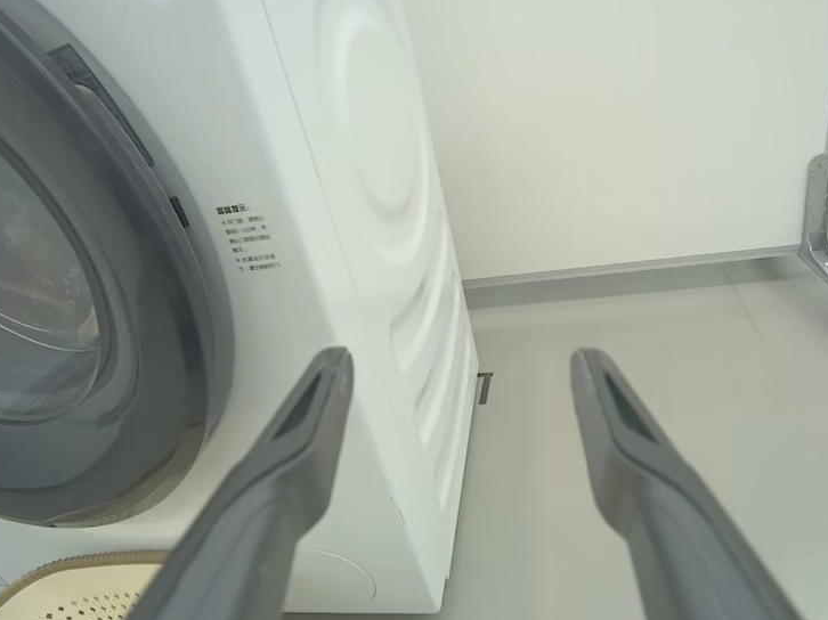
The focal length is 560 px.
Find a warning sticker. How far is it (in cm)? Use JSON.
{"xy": [244, 225], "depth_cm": 35.7}
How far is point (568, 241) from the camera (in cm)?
99.5
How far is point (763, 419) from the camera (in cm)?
73.7
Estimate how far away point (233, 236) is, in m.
0.362
